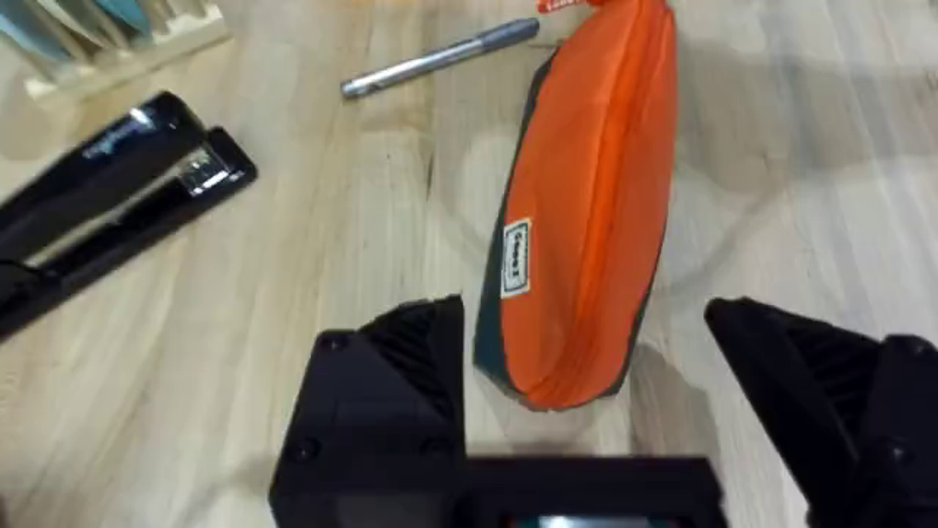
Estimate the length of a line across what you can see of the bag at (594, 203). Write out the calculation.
Actual size ≈ 8.2 cm
Edges: (509, 182), (666, 222)
Apparent size = √((666 − 509)² + (222 − 182)²) = 162 px
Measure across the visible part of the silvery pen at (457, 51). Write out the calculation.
Actual size ≈ 14.2 cm
Edges: (341, 92), (539, 23)
Apparent size = √((539 − 341)² + (92 − 23)²) = 210 px
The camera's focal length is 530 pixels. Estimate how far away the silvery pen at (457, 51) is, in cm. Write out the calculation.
Depth = focal length × actual size ÷ apparent size = 530 × 14.2 ÷ 210 = 35.8 cm
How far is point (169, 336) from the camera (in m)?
0.283
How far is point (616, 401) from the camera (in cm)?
27.5
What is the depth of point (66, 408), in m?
0.267
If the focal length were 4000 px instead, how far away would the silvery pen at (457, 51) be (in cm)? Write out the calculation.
Depth = focal length × actual size ÷ apparent size = 4000 × 14.2 ÷ 210 = 270.5 cm
